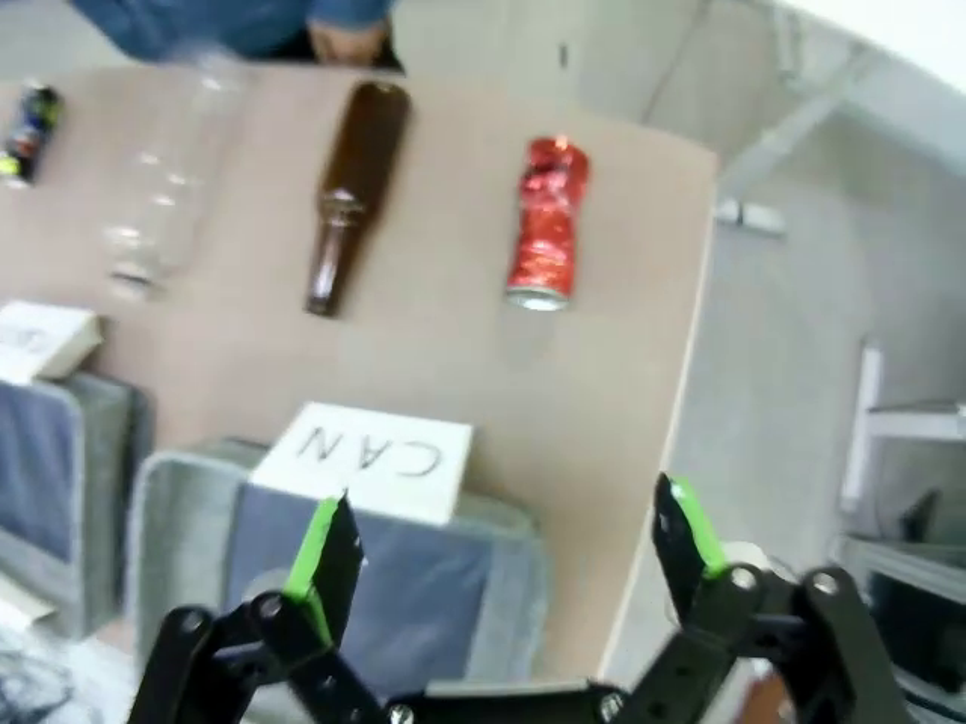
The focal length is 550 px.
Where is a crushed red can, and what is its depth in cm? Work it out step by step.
Pixel: (544, 227)
Edges: (537, 308), (559, 136)
Size in pixels = sqrt((559 - 537)**2 + (308 - 136)**2) = 173 px
Physical size ~ 13.5 cm
Depth = focal length * physical size / size in pixels = 550 * 13.5 / 173 = 42.9 cm
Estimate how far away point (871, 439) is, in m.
1.236
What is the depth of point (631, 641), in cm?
128.9
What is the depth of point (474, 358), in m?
0.427
